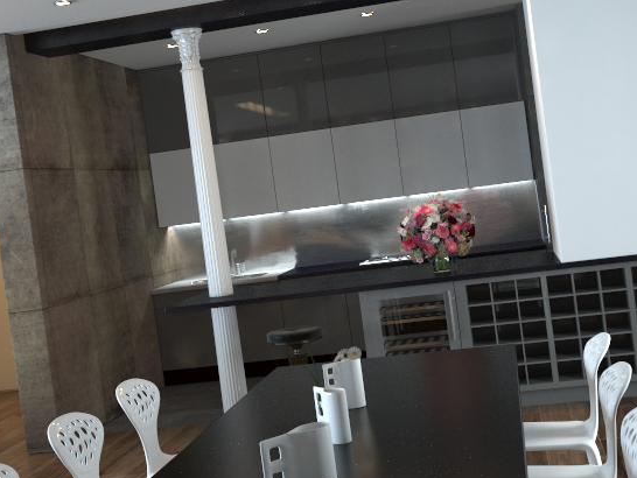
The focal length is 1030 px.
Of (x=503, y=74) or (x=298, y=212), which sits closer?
(x=503, y=74)

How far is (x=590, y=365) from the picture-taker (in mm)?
4222

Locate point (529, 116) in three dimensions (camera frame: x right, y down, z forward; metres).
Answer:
(1.85, -1.08, 9.06)

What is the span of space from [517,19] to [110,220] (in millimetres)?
3906

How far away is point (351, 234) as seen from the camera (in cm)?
1001

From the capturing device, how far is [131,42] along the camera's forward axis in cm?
773

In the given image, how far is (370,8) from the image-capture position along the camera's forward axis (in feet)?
26.9

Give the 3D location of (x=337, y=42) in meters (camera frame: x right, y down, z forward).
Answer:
(0.18, -1.82, 9.55)

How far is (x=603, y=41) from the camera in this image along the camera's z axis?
21.6 feet

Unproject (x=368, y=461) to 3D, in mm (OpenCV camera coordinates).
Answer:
(153, 688, 3217)

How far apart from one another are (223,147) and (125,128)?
95 centimetres

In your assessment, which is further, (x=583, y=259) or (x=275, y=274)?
(x=275, y=274)

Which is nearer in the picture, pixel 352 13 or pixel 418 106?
pixel 352 13

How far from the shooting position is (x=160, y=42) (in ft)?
27.9

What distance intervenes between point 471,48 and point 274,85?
1.85 metres

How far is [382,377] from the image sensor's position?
461 cm

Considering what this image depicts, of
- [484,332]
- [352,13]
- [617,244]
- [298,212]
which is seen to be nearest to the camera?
[617,244]

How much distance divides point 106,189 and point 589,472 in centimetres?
586

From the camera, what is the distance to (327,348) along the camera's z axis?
367 inches

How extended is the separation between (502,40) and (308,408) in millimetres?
5966

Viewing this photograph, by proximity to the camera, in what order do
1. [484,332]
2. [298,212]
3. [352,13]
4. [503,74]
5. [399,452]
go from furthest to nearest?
[298,212] → [503,74] → [352,13] → [484,332] → [399,452]

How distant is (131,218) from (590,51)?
4467 mm

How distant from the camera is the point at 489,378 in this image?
14.0ft
